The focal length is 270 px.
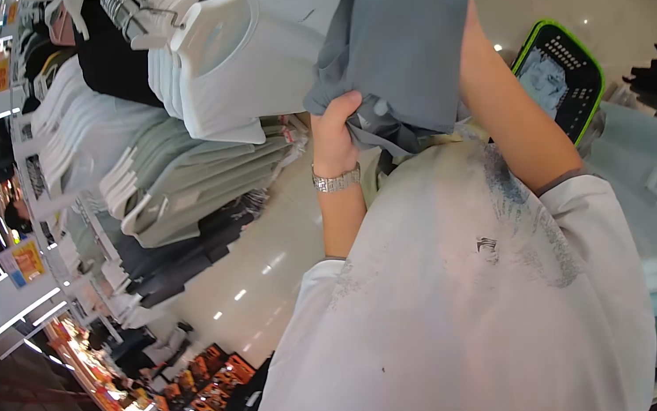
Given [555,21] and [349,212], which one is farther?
[555,21]

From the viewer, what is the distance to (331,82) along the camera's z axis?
0.24 meters

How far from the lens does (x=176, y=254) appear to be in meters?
0.92

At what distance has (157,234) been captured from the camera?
0.75 meters

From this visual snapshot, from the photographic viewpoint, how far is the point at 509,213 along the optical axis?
0.25 meters

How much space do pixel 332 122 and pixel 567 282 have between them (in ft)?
0.87

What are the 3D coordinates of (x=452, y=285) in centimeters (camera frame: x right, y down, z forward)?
(9.9, 6.5, 19.3)

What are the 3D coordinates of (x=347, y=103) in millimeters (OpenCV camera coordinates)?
(19, -97, 246)

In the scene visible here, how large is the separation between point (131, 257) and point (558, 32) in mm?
1827

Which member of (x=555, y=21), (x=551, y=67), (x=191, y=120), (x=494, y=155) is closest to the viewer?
(x=494, y=155)

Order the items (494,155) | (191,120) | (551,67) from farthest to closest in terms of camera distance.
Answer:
(551,67)
(191,120)
(494,155)

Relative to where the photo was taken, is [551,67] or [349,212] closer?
[349,212]

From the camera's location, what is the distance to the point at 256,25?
1.208ft

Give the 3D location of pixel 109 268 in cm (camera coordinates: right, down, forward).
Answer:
(-91.1, 27.8, 83.1)

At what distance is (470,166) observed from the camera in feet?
0.94

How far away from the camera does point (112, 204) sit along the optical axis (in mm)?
537

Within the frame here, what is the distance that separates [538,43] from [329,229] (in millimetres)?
1221

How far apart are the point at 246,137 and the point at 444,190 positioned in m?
0.52

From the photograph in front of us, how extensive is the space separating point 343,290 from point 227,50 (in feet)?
1.36

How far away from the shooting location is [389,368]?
0.579 feet

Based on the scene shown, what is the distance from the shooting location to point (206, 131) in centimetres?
48.6

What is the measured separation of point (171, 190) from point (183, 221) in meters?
0.24
